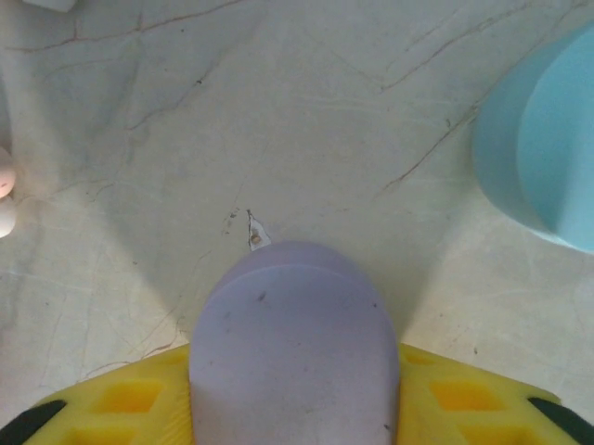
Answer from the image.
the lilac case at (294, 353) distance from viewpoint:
6.3 centimeters
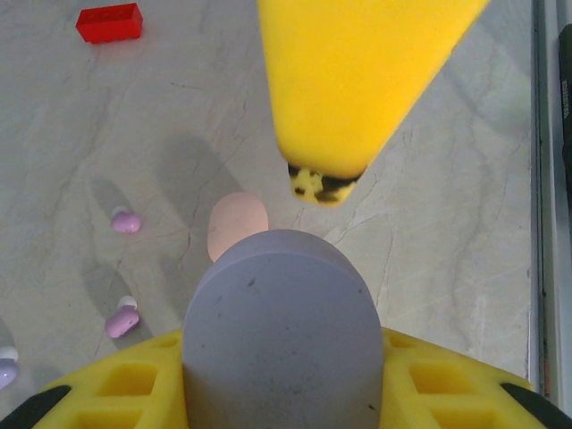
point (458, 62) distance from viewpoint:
33.5 centimeters
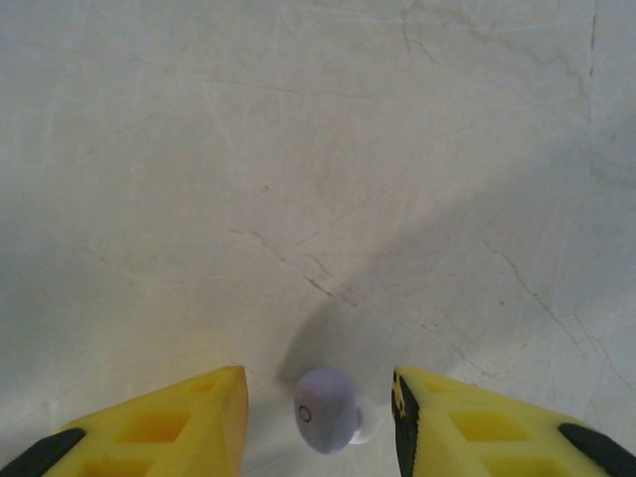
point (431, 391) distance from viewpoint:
7.6 centimeters
